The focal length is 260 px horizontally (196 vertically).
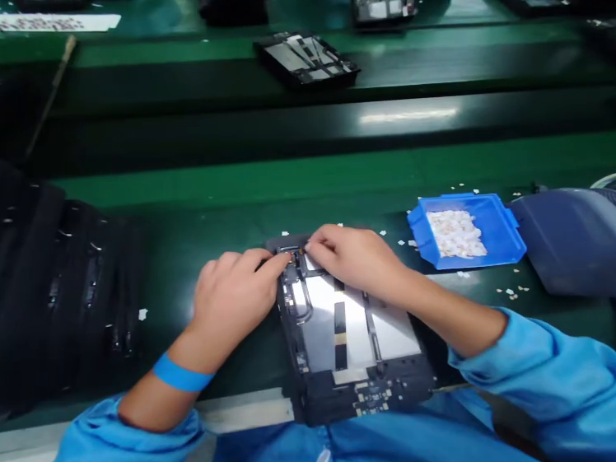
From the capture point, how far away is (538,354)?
223 mm

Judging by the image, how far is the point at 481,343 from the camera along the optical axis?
0.248 meters

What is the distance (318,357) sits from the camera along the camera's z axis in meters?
0.296

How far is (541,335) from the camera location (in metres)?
0.235

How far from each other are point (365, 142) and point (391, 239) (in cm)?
38.9

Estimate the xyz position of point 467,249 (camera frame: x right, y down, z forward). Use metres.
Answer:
(0.254, 0.040, 0.411)

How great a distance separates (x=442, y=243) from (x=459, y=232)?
0.123 feet

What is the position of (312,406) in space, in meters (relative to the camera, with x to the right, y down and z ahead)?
(0.005, 0.255, 0.280)

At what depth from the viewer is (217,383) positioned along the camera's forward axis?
0.319 meters

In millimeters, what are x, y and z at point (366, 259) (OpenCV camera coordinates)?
(62, 41, 276)

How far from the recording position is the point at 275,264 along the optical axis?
308 mm

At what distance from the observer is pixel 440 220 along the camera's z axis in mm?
428

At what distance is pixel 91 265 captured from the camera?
0.295 meters

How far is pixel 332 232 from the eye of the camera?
308 millimetres
